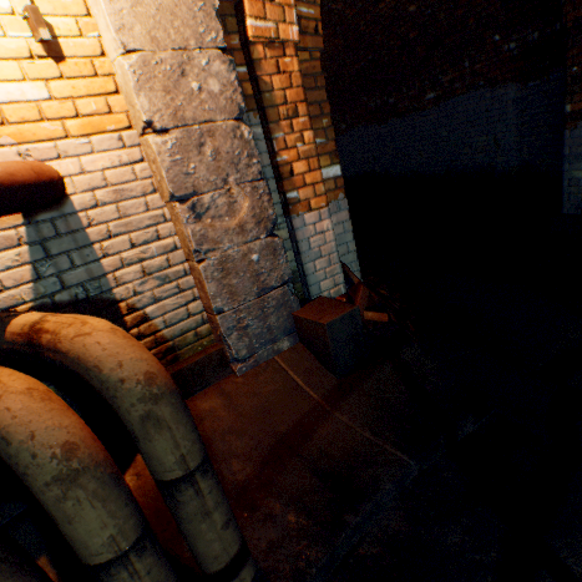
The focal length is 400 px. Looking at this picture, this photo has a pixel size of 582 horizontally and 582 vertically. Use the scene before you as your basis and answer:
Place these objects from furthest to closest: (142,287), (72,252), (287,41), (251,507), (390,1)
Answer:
(390,1)
(287,41)
(142,287)
(72,252)
(251,507)

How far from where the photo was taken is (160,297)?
8.87 ft

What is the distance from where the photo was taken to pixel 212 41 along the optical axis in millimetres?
2568

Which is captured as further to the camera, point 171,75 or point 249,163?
point 249,163

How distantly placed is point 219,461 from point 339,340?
44.9 inches

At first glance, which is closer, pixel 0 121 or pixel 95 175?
pixel 0 121

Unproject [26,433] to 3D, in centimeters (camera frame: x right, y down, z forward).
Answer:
(-77, 42, 121)

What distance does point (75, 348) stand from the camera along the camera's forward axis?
1.47 metres

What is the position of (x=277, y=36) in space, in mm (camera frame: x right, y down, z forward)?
(-76, -1668, 2831)

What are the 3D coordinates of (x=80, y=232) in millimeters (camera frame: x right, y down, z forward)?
(-1172, -313, 2394)

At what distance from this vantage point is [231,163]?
2708 mm

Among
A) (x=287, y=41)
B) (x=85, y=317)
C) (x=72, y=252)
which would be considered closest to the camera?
(x=85, y=317)

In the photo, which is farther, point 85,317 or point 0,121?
point 0,121

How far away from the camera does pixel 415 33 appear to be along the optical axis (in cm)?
783

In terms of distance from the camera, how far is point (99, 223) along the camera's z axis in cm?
246

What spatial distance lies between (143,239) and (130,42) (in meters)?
1.04

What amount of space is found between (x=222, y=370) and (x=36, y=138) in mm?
1707

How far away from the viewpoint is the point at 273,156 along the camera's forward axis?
3014 mm

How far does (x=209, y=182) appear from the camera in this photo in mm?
2639

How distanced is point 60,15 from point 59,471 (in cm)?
228

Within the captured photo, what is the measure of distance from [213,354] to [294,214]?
1.21 m

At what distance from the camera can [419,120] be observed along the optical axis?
8876mm

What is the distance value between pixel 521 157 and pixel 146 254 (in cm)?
628
